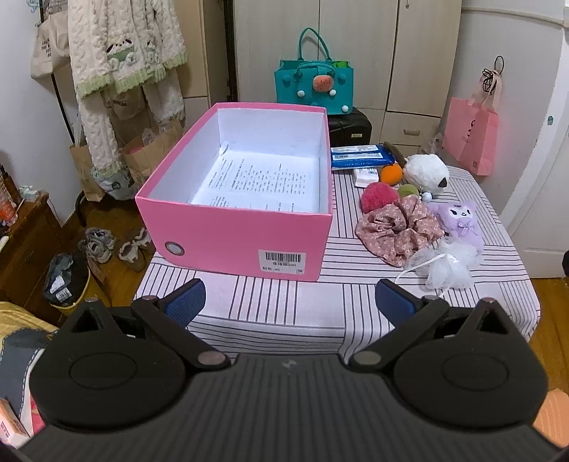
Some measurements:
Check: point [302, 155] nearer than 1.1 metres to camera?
Yes
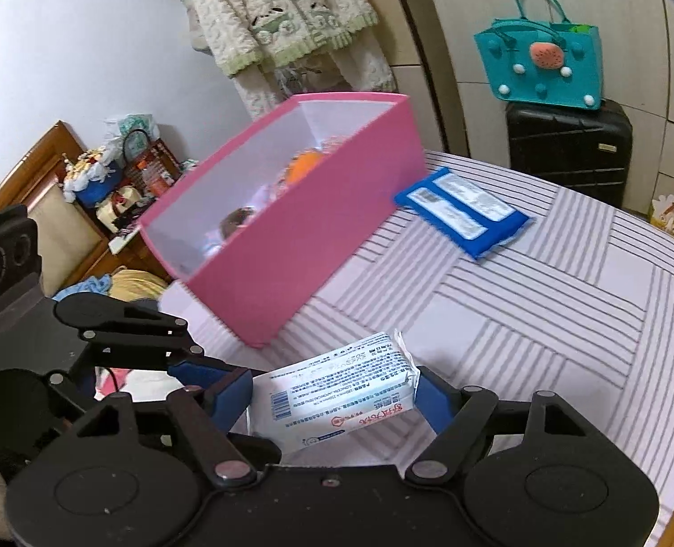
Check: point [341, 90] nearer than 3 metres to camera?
Yes
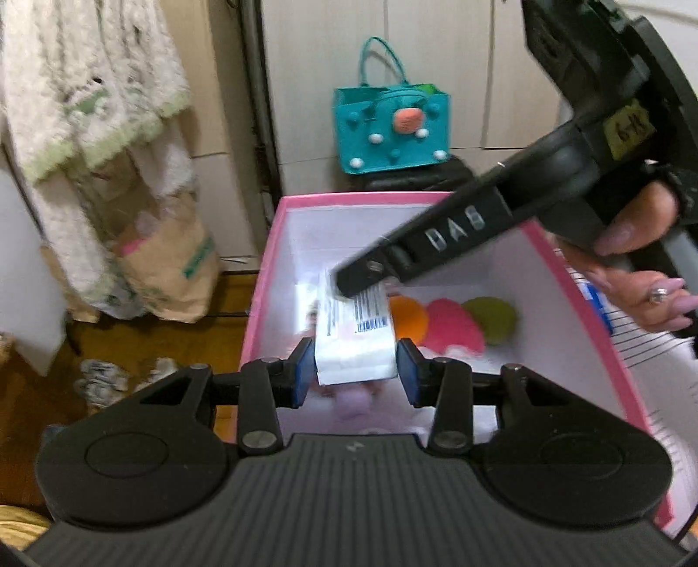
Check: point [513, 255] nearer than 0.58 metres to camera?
Yes
